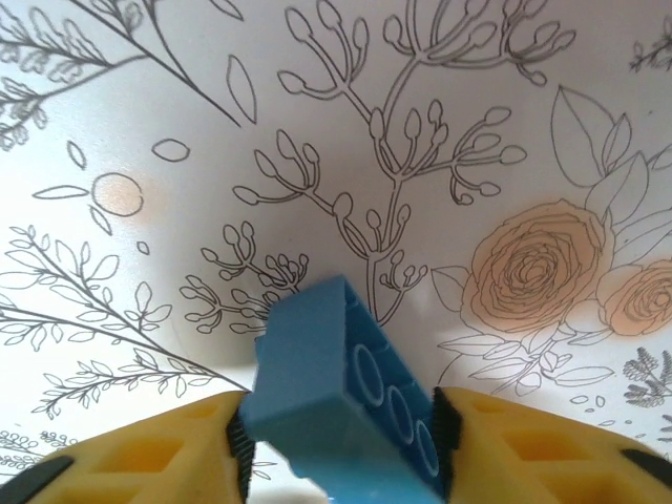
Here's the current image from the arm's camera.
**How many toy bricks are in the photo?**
There is one toy brick.

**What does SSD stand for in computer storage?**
Solid-state drive

**Checking: how far is the surface at [263, 436] from the blue brick at [336, 389]?**
0.017 m

**What is the distance between the camera and the surface at [263, 436]?**
0.072 m

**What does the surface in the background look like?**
Pale with a printed floral pattern

**In this picture, how far from the camera is the surface at [309, 87]?**
0.074 m

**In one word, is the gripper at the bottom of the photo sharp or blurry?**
Blurry

